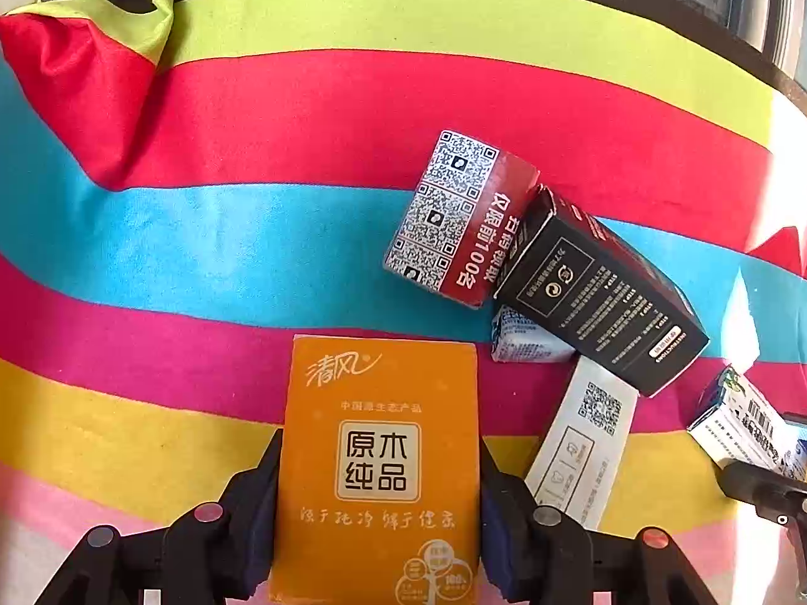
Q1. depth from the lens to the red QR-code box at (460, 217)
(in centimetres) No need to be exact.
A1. 12 cm

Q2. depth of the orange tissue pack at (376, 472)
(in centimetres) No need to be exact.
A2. 9 cm

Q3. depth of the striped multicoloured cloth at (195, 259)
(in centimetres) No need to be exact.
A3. 15 cm

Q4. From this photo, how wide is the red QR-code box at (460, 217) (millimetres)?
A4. 36 mm

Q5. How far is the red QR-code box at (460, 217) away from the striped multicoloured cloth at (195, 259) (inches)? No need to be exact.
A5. 4 in

